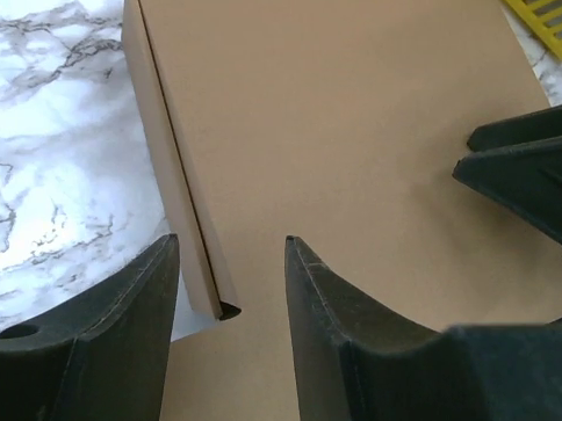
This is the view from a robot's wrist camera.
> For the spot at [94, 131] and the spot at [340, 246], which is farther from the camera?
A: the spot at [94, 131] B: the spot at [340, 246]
A
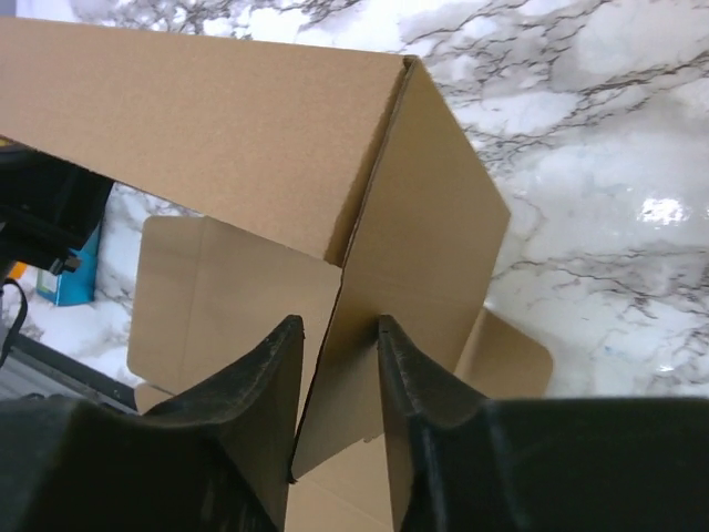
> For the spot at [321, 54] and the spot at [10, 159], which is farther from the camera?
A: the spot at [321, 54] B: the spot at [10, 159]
B
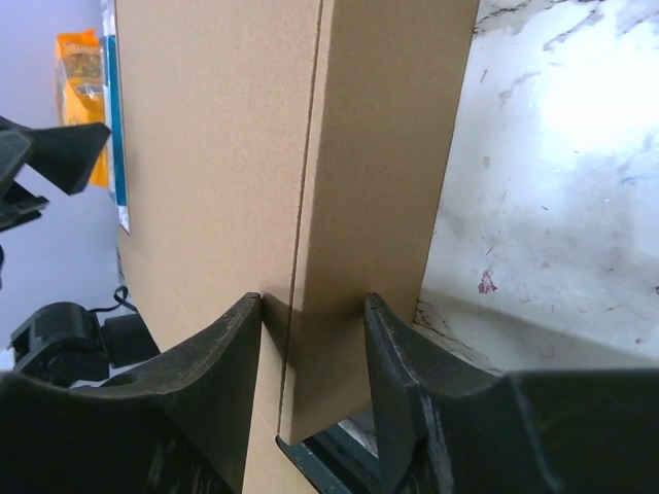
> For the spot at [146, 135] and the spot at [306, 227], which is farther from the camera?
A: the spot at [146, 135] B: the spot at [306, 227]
A
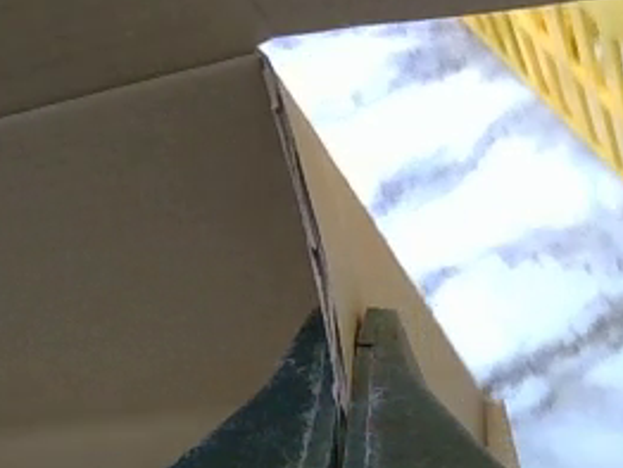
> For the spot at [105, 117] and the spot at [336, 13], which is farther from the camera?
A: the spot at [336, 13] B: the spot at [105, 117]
B
